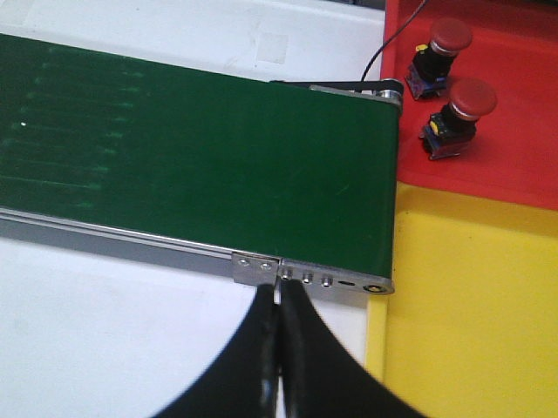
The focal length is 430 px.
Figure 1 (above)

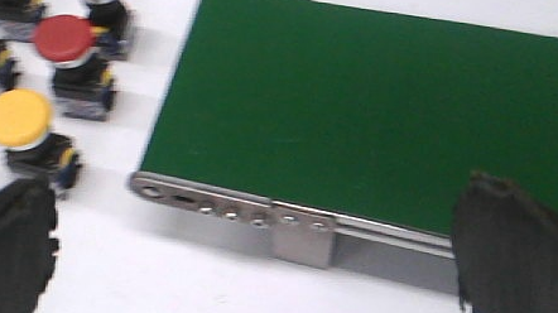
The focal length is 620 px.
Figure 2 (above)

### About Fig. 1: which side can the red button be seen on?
right

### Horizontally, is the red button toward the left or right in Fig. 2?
left

